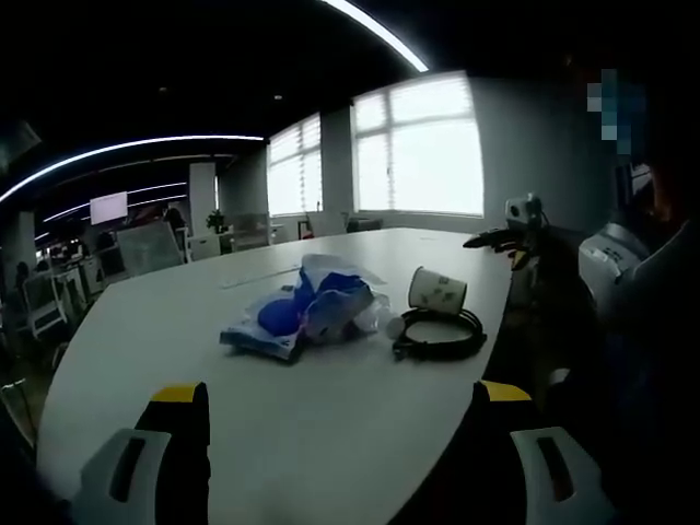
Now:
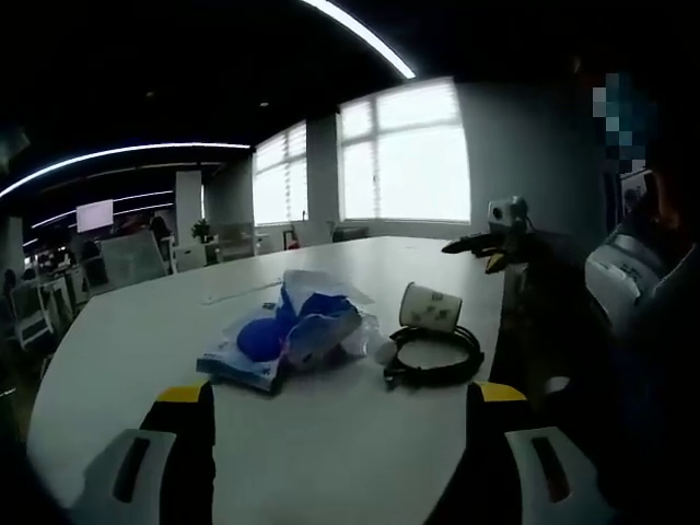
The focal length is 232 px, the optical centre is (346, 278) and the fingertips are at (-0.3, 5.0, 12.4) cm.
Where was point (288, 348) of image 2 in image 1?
[306, 321]
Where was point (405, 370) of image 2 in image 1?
[412, 344]
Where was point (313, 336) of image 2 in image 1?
[329, 311]
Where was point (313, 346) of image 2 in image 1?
[329, 320]
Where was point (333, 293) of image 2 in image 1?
[348, 273]
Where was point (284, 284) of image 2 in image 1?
[303, 268]
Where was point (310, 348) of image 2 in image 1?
[326, 322]
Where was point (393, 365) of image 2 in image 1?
[401, 340]
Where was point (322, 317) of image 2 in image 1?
[337, 293]
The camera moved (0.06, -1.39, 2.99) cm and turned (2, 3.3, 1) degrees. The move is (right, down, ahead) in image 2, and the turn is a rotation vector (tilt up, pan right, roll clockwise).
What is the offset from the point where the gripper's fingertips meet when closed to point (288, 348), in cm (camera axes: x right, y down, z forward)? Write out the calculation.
Same point in image 1: (306, 321)
Lens distortion: too large to triangulate
Depth by eye ≈ 24.8 cm
Right of the camera ≈ -6.6 cm
Down from the camera ≈ 7.9 cm
From the fingertips = (right, down, depth) - fingertips = (-6.6, 7.9, 24.8) - (-0.3, 5.0, 12.4) = (-6.3, 2.9, 12.4) cm
Would closing now pinch that exact spot? no
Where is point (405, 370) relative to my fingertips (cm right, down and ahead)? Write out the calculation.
Same point in image 1: (412, 344)
Lens distortion: too large to triangulate
Depth by eye ≈ 23.9 cm
Right of the camera ≈ 6.5 cm
Down from the camera ≈ 10.2 cm
From the fingertips = (right, down, depth) - fingertips = (6.5, 10.2, 23.9) - (-0.3, 5.0, 12.4) = (6.8, 5.2, 11.5) cm
Would closing now pinch that exact spot? no
